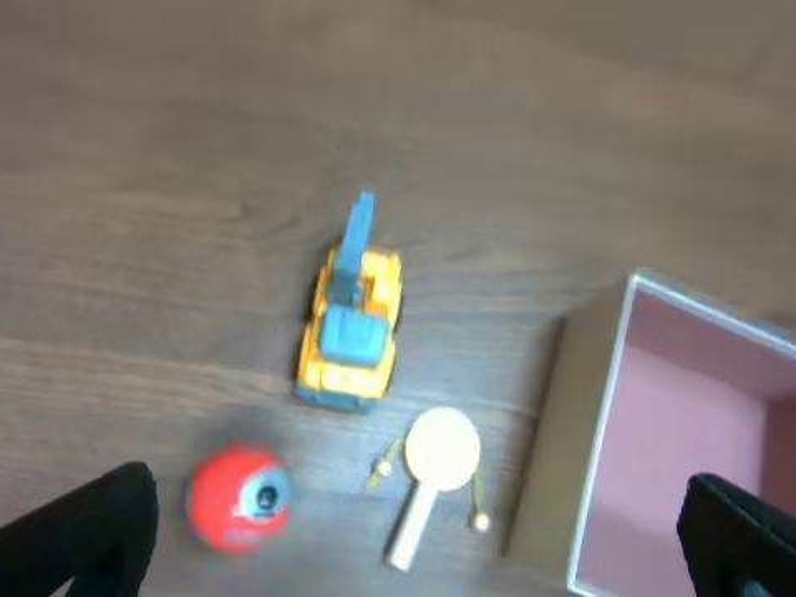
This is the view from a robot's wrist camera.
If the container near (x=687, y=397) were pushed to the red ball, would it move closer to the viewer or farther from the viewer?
closer
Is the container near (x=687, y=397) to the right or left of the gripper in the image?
right
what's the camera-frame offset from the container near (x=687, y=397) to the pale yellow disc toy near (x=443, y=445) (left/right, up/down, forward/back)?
19.9 centimetres left, 2.0 centimetres down, 6.6 centimetres back
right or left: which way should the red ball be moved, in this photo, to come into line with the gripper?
right
